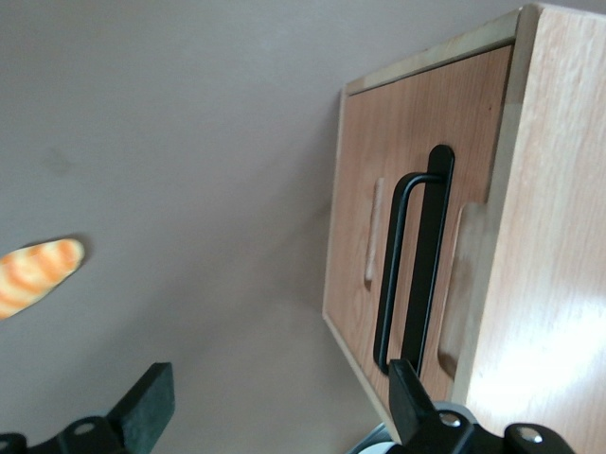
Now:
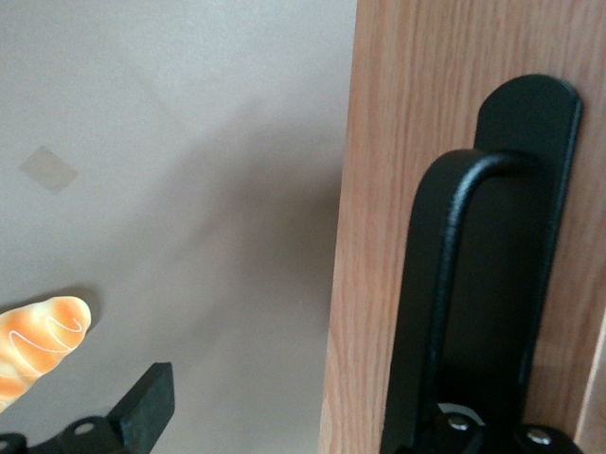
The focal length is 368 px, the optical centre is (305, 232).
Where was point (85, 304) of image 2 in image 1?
[81, 244]
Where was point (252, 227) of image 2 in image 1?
[192, 202]
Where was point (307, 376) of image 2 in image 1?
[243, 319]
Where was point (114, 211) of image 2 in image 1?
[95, 187]
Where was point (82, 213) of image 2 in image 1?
[76, 188]
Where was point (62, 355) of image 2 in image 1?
[62, 275]
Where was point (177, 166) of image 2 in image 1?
[136, 159]
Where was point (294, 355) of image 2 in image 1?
[231, 300]
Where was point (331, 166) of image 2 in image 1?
[254, 159]
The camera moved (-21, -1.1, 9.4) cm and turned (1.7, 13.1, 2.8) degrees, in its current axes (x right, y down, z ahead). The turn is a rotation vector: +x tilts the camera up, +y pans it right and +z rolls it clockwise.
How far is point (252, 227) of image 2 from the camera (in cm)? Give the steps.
Same point in image 1: (192, 202)
Lens distortion: small
Corrected for the turn = (192, 202) rotated by (-1.7, -13.1, -2.8) degrees = (90, 219)
Parallax in x = 90 - 252 = -162 px
Pixels from centre = 90 - 305 = -215 px
Depth = (focal length * move right - pixels from centre * move ahead) / parallax = (368 * (-21) - (-215) * 9.4) / (-162) = (-7728 - (-2021)) / (-162) = -5707 / (-162) = 35.2 cm
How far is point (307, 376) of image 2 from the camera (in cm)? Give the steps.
Same point in image 1: (243, 319)
Lens distortion: small
Corrected for the turn = (243, 319) rotated by (-1.7, -13.1, -2.8) degrees = (156, 342)
Parallax in x = 156 - 307 = -151 px
Pixels from centre = 156 - 305 = -149 px
Depth = (focal length * move right - pixels from centre * move ahead) / parallax = (368 * (-21) - (-149) * 9.4) / (-151) = (-7728 - (-1400.6)) / (-151) = -6327.4 / (-151) = 41.9 cm
